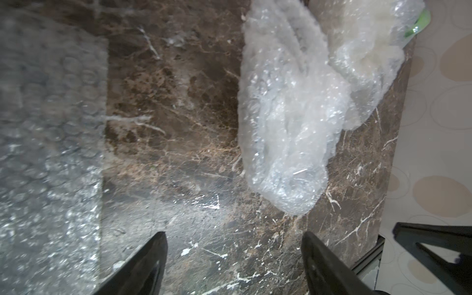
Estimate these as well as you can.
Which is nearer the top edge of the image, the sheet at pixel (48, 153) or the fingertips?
The sheet at pixel (48, 153) is nearer the top of the image than the fingertips.
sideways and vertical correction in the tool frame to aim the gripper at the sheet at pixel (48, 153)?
The gripper should go 13.5 cm left and 3.1 cm up.
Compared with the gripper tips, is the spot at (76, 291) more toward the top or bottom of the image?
The spot at (76, 291) is closer to the bottom edge than the gripper tips.
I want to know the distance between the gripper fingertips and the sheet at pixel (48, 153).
It measures 14.5 cm.
